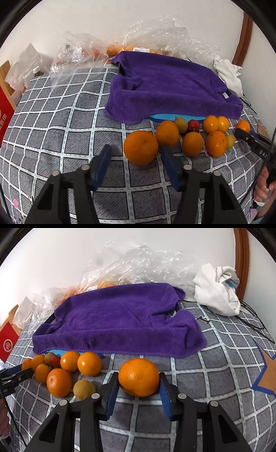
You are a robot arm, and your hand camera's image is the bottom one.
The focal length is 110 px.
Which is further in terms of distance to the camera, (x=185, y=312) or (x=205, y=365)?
(x=185, y=312)

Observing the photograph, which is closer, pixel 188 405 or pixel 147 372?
pixel 188 405

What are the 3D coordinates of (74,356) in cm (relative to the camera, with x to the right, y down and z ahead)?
(-9.2, 2.3, 13.8)

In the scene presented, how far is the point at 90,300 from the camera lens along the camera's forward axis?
31.0cm

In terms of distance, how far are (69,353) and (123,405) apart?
10.7cm

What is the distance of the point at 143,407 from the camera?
0.102 m

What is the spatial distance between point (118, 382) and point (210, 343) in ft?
0.481

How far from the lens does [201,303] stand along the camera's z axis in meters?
0.223

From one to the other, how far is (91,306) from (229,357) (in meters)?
0.340

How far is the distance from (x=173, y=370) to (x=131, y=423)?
0.081 meters

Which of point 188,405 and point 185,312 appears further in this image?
point 185,312

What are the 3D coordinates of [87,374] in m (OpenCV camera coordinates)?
(-0.065, 0.044, 0.127)

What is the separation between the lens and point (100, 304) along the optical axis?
0.941ft

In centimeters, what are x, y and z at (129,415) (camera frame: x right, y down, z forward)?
(-0.9, 7.9, 9.7)

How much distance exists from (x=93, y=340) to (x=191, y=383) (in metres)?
0.143

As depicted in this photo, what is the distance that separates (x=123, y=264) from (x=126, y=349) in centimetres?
36.2

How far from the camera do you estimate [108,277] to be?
370 millimetres

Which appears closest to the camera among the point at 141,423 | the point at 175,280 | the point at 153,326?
the point at 141,423

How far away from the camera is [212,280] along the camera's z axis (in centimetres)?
19.0

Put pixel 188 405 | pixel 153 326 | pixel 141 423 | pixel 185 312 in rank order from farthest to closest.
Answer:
pixel 153 326, pixel 185 312, pixel 141 423, pixel 188 405

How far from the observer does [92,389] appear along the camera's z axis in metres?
0.112

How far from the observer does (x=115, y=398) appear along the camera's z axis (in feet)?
0.281

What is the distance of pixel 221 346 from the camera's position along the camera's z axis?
0.440ft
